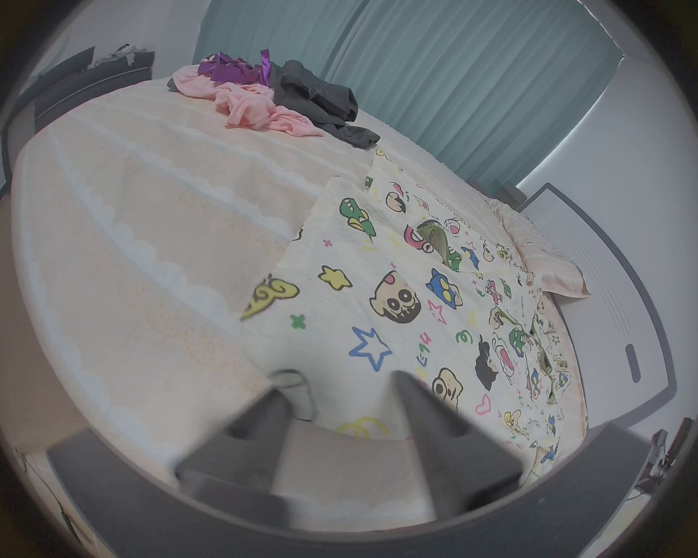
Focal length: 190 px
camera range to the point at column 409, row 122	112.4 cm.
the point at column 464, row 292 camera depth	20.4 cm.
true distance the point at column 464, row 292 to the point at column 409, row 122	154.4 cm.
